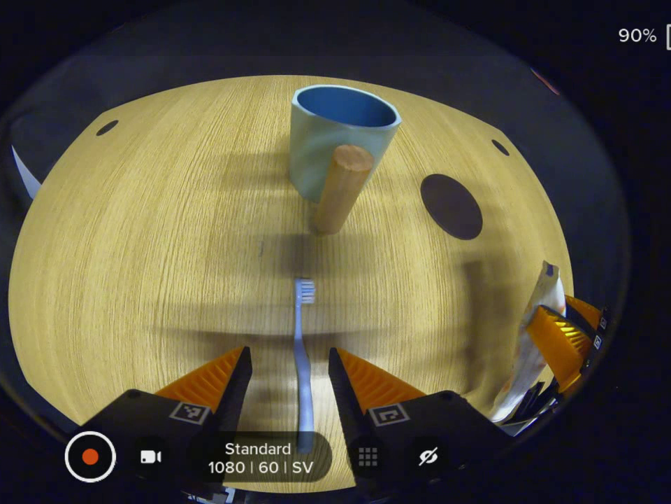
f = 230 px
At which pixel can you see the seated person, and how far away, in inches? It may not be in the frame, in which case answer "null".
null
Now determine: the wooden desktop @ x=124, y=266 or the spot at pixel x=207, y=412, which is farther from the camera? It may not be in the frame, in which case answer "null".
wooden desktop @ x=124, y=266
